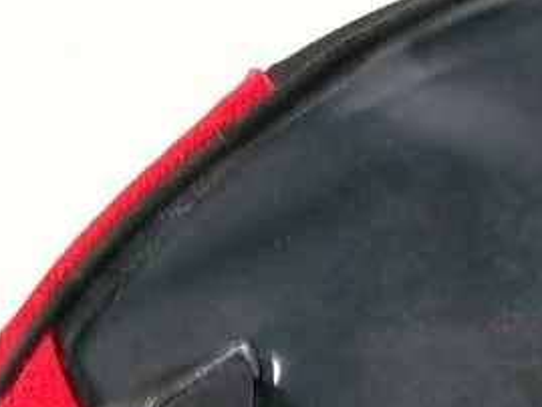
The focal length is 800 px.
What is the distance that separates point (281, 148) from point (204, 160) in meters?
0.011

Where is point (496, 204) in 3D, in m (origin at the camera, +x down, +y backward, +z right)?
(0.000, -0.106, 0.031)

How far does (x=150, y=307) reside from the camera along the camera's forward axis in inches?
4.37

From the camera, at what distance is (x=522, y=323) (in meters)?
0.097

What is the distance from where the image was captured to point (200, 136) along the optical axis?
121mm

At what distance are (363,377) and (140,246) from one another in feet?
0.122

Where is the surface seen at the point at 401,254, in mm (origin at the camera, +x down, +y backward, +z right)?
(7, -106, 18)

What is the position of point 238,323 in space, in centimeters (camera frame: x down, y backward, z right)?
(1.6, -10.7, -0.4)

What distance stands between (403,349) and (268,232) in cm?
2.5

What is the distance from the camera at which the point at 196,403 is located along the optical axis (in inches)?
3.39

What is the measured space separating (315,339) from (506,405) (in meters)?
0.026

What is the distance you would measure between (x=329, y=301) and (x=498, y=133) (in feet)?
0.112

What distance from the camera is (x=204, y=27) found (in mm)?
154

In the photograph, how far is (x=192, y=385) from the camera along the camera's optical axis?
87mm

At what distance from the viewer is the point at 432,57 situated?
0.120m

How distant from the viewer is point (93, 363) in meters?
0.109

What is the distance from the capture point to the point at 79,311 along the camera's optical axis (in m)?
0.113
